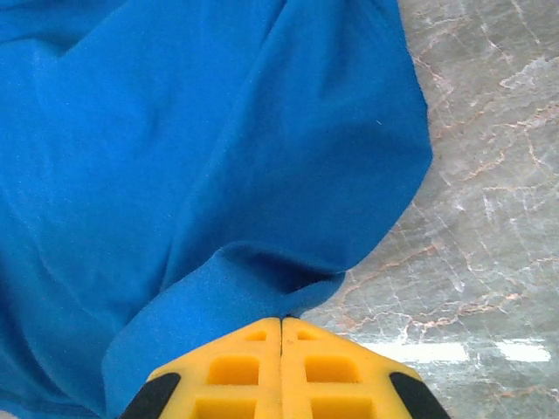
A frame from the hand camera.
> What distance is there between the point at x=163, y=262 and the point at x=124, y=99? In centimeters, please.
11.2 cm
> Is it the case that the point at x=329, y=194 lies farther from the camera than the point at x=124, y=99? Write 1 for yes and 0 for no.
0
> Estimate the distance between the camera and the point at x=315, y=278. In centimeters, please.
18.6 cm
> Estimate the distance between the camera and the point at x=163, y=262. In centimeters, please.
23.4 cm
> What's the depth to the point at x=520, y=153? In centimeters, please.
16.4 cm
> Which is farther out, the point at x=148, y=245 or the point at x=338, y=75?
The point at x=148, y=245
